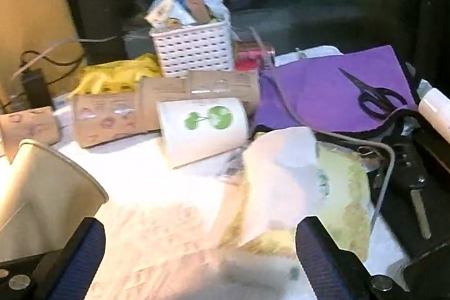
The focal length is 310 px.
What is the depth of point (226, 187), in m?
0.294
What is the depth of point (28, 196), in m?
0.154
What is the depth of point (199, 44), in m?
0.376
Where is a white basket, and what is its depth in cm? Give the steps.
Pixel: (197, 46)
Edges: (157, 53), (231, 45)
Apparent size = √((231 - 157)² + (53 - 45)²) = 74 px
Physical size ≈ 9.7 cm
Depth = focal length × physical size / apparent size = 310 × 9.7 / 74 = 40.6 cm
